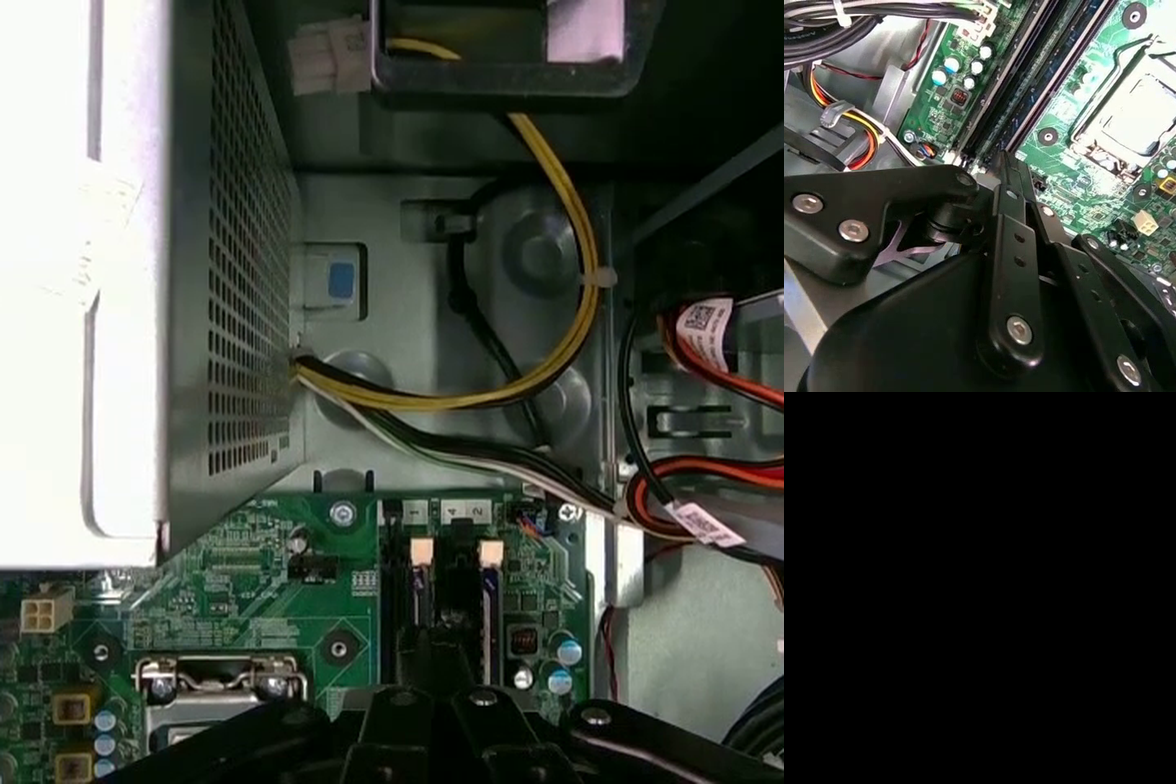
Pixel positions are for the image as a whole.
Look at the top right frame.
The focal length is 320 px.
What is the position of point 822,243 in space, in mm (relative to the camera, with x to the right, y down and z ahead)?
(-33, 10, 68)

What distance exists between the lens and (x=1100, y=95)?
0.18 metres

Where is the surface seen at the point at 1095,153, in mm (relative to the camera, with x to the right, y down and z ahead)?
(71, -26, 197)

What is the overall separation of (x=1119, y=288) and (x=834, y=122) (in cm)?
15.1

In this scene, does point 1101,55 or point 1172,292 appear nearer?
point 1101,55

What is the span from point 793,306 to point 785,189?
0.03 metres

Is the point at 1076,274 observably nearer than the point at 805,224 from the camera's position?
No

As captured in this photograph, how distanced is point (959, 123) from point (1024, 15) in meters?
0.07

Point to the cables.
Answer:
[872,140]

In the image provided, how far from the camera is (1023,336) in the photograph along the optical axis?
6.2cm

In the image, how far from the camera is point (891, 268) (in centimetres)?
26.6

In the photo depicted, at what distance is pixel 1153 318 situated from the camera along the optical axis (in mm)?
90

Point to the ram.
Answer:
[1043,73]

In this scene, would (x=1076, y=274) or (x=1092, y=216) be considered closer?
(x=1076, y=274)

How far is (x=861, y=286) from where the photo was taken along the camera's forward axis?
0.07 m

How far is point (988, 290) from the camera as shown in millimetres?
72

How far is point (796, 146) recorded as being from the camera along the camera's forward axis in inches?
5.49

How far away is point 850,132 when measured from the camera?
0.686 ft

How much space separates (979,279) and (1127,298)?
5.0 cm
